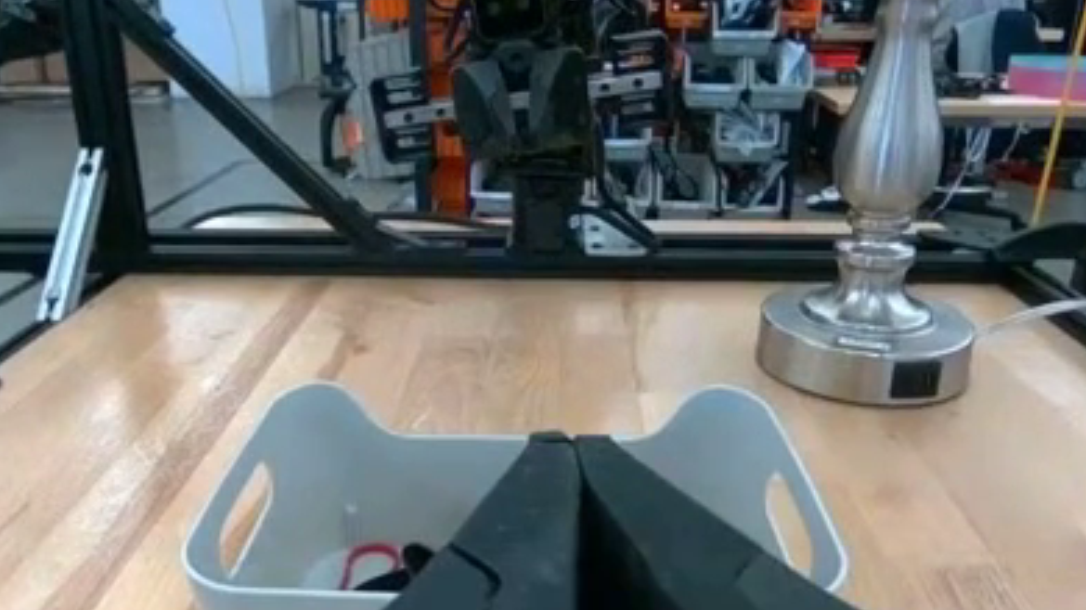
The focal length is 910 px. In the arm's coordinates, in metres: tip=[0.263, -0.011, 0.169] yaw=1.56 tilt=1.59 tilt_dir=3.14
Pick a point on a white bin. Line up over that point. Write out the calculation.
White bin: at (374, 483)
Going straight down, the gripper lands: below the image
Offset right in the image ≈ -0.056 m
Offset up in the image ≈ 0.223 m
Image right, in the arm's axes = (cos(yaw), sin(yaw)) = (cos(1.56), sin(1.56)) = (0.011, 1.000)
Image up, in the arm's axes = (-sin(yaw), cos(yaw)) = (-1.000, 0.011)
Move = offset right · image right + offset up · image up = -0.056 · (0.011, 1.000) + 0.223 · (-1.000, 0.011) = (-0.224, -0.054) m
Goal = tip + move = (0.263, -0.011) + (-0.224, -0.054) = (0.039, -0.065) m
Length of the move = √((-0.224)² + (-0.054)²) = 0.230 m
Lined up already (within 0.02 m)? 0.230 ≥ 0.02, so no
